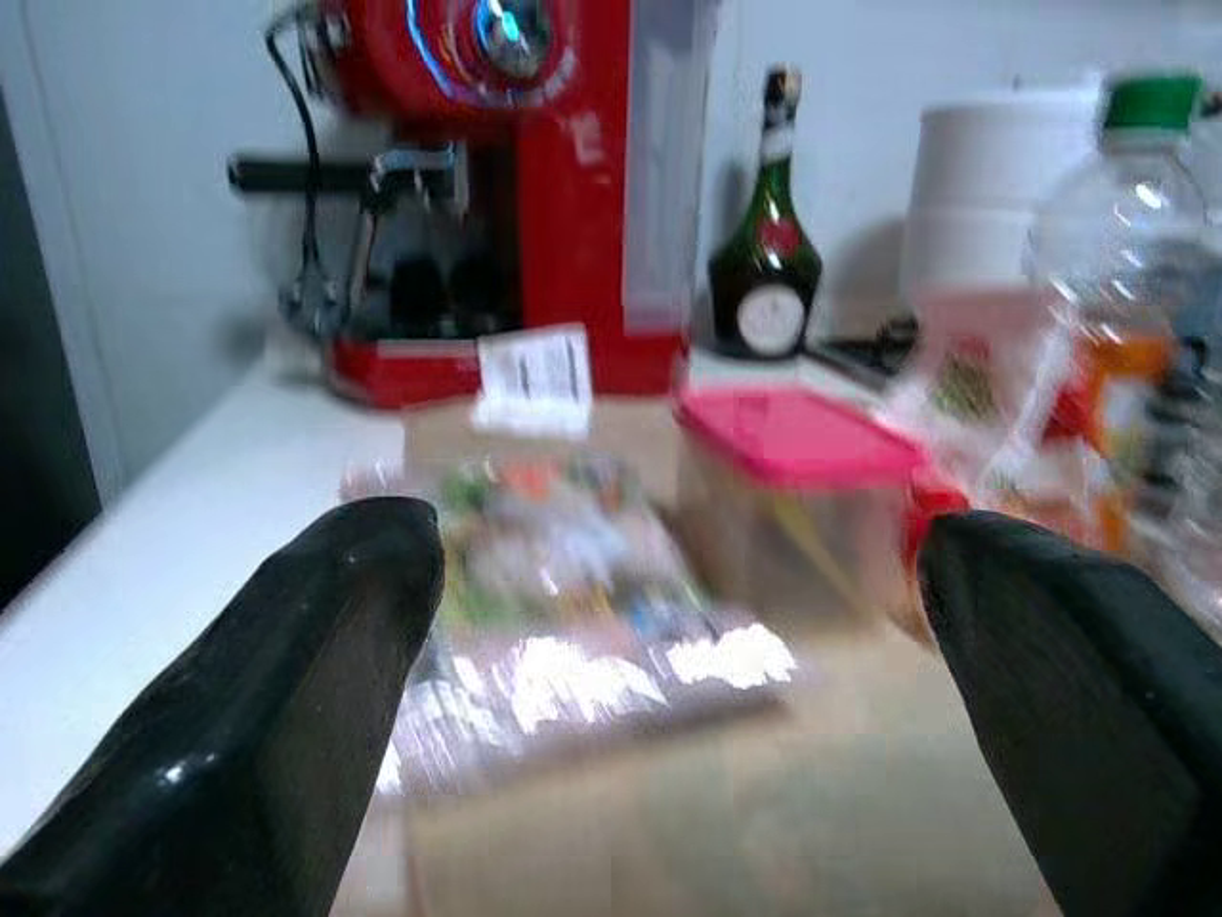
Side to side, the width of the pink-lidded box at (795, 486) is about 8.3 centimeters.
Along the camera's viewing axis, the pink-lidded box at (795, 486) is 23.7 centimeters out.
